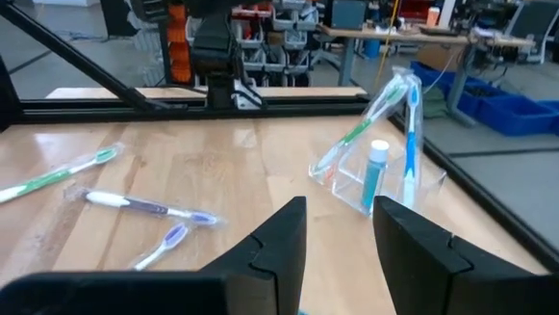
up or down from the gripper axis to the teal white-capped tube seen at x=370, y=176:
down
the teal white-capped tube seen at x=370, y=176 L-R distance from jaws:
6.9 cm right
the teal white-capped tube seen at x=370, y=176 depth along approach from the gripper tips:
27.1 cm
